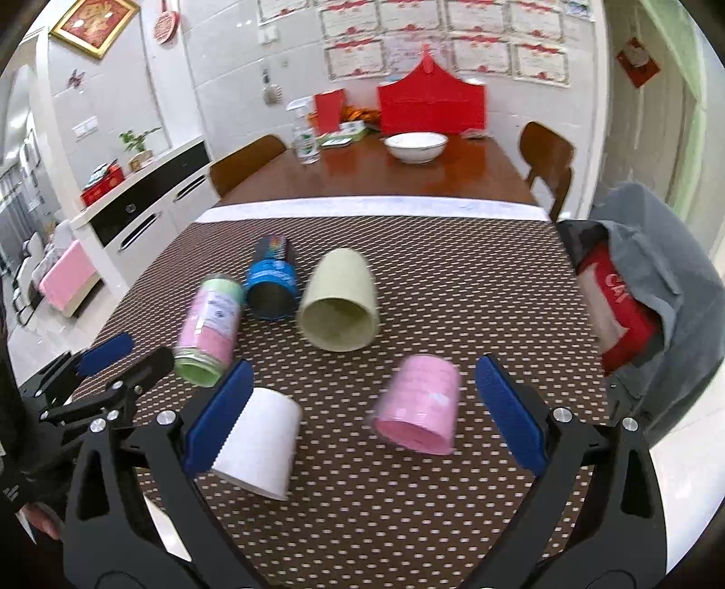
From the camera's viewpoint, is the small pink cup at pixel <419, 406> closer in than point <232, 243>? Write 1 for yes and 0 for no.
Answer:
1
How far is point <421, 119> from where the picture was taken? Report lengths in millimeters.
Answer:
about 910 millimeters
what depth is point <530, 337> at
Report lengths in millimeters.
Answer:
about 266 millimeters
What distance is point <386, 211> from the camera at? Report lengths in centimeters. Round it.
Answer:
about 50 centimeters
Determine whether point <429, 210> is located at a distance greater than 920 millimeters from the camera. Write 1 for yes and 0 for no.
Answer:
0
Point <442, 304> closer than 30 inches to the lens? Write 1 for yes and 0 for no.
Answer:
1
